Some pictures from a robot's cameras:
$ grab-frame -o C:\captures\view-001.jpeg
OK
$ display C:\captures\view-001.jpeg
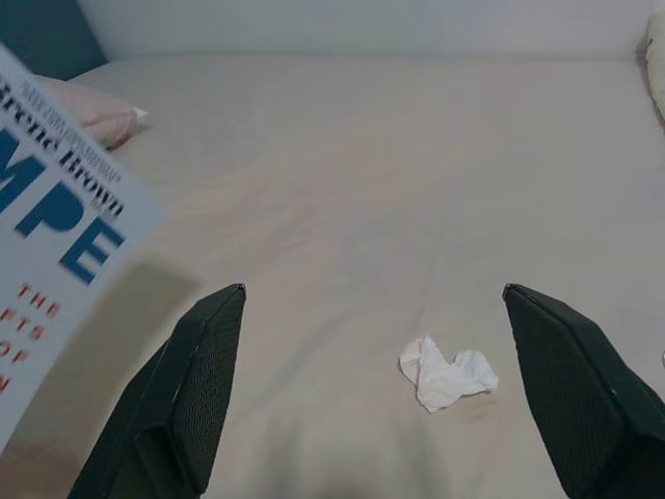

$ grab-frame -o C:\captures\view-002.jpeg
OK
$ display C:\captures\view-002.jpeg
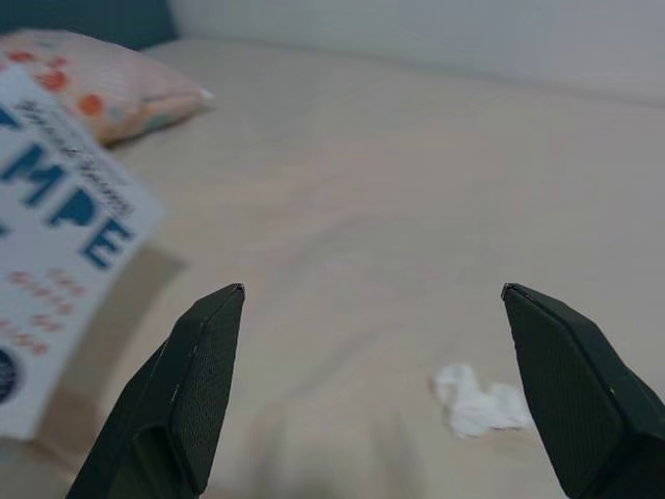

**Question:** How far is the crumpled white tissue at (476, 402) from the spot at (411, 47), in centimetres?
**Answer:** 76.3 cm

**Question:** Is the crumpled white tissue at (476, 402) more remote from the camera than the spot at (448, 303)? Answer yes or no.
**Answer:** No

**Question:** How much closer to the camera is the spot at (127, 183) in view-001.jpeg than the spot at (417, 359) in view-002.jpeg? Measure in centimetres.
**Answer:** 7.5 cm

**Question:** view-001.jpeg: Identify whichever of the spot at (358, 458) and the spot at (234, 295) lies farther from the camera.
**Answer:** The spot at (358, 458)

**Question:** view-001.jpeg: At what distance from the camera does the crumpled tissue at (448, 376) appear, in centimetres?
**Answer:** 30.4 cm

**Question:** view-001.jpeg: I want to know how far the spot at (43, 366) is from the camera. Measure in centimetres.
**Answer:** 23.2 cm

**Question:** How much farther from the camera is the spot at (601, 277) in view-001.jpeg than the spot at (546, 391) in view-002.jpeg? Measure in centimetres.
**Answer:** 28.5 cm

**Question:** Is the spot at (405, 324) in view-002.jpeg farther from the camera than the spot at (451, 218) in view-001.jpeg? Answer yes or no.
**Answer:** No

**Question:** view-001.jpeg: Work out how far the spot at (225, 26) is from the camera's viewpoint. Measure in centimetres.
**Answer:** 92.0 cm

